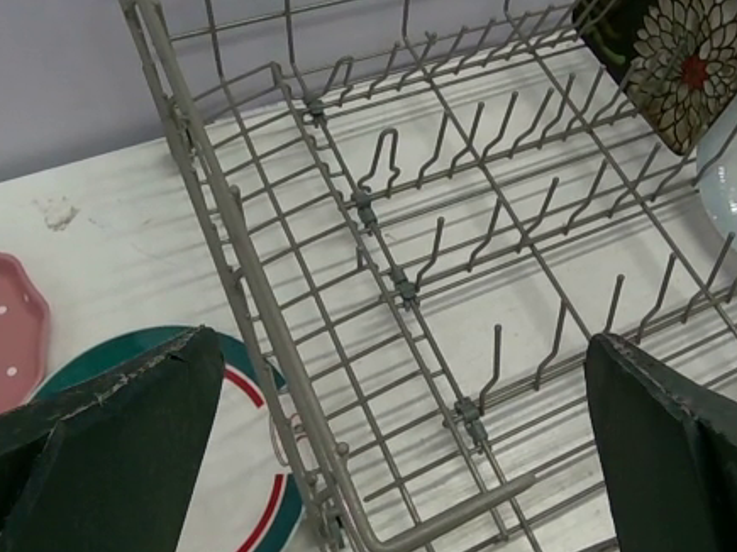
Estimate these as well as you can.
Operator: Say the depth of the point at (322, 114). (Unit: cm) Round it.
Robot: 57 centimeters.
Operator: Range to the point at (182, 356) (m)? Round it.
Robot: 0.13 meters.
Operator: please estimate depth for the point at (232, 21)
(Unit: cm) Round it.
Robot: 53 centimeters.
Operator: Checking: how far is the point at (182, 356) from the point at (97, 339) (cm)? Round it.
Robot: 41 centimeters.
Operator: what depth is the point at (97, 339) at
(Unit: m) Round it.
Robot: 0.51 meters.
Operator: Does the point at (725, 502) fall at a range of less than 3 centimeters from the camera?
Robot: No.
